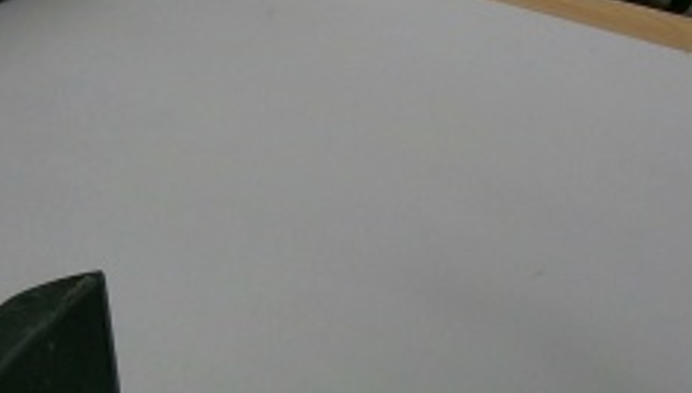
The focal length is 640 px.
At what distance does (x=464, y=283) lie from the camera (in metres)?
0.255

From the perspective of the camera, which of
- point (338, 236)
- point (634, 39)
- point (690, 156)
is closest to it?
point (338, 236)

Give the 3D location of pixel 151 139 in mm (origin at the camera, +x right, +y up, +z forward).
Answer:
(-99, 29, 332)

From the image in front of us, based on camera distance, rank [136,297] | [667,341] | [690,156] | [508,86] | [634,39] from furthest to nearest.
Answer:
1. [634,39]
2. [508,86]
3. [690,156]
4. [136,297]
5. [667,341]

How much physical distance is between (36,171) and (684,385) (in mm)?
296

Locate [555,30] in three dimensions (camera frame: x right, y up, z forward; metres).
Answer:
(0.134, 0.105, 0.412)

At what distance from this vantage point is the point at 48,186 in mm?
305

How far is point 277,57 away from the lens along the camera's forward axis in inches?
15.42

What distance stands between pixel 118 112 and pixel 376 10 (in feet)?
0.603

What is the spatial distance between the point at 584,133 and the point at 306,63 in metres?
0.163

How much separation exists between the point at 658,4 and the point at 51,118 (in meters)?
1.792

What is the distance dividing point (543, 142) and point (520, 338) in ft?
0.416

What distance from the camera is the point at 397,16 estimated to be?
428mm

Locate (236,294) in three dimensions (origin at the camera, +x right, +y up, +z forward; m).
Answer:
(-0.043, -0.039, 0.253)

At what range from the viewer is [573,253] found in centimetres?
26.6

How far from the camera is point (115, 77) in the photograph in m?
0.377

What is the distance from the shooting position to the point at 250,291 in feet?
0.831

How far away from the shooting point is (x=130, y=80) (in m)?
0.373

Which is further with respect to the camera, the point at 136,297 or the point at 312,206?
the point at 312,206

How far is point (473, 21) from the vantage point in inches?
16.62

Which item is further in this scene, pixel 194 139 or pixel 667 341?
pixel 194 139

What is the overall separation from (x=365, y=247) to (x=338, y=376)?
0.065m

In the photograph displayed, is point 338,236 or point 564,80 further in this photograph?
point 564,80
